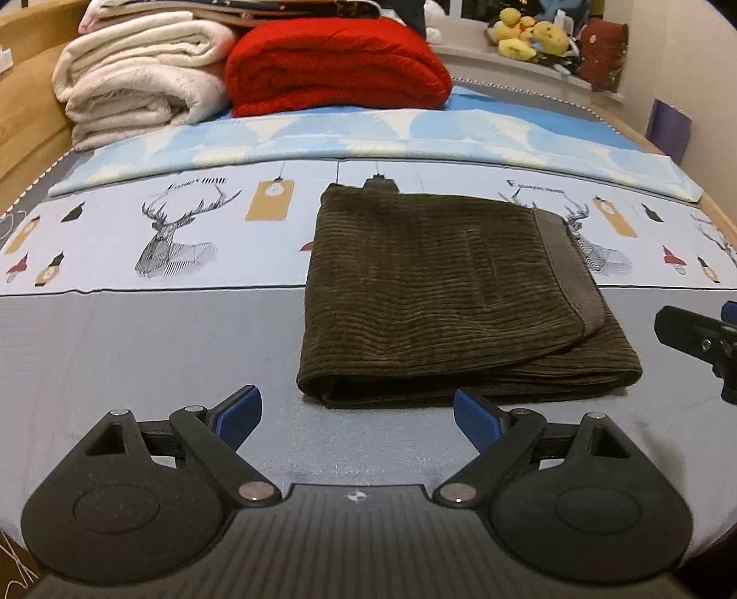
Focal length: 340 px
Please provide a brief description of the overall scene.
A folded, dark olive, ribbed garment lies on a bed whose cover has a grey area and a white band printed with deer and lanterns. Behind it are rolled or folded cream and red blankets, with yellow plush toys further back near a window. The black and blue parts of a gripper are visible in the foreground.

How far from the camera would you say the point at x=417, y=108 is? Roughly is fine.
0.76 m

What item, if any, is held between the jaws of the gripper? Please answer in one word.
Nothing

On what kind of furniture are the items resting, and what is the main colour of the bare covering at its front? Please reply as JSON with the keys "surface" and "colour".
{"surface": "bed", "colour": "grey"}

